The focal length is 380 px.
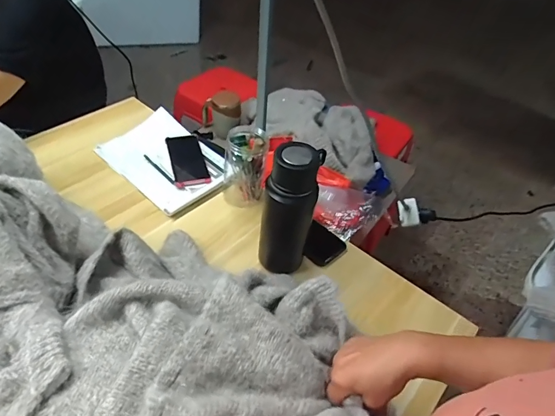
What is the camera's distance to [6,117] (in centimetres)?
85.9

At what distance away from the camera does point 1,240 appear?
0.48m

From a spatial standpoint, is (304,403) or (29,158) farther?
(29,158)

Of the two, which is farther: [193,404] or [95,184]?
[95,184]

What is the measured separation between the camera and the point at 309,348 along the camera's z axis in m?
0.46

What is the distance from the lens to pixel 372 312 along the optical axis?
27.13 inches

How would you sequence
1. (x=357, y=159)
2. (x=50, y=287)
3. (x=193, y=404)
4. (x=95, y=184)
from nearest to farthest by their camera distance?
1. (x=193, y=404)
2. (x=50, y=287)
3. (x=95, y=184)
4. (x=357, y=159)

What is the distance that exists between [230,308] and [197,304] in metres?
0.04

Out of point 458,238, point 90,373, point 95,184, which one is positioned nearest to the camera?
point 90,373

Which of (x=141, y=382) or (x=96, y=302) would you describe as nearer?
(x=141, y=382)

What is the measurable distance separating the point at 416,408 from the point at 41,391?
19.02 inches

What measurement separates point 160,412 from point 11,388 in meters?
0.17

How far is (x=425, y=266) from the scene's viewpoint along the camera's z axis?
1628 mm

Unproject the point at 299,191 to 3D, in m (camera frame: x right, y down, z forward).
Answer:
(0.033, -0.025, 0.569)

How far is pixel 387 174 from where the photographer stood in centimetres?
128.4

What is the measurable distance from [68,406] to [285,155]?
386 millimetres

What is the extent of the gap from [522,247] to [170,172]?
5.188 ft

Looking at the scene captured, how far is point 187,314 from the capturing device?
424 millimetres

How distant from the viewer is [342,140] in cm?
105.0

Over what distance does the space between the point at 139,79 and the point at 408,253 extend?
1775mm

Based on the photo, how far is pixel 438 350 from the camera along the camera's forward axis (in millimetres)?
405

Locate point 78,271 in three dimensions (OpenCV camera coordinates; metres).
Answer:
(-0.304, 0.097, 0.569)

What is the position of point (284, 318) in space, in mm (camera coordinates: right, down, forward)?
(8, 137, 477)
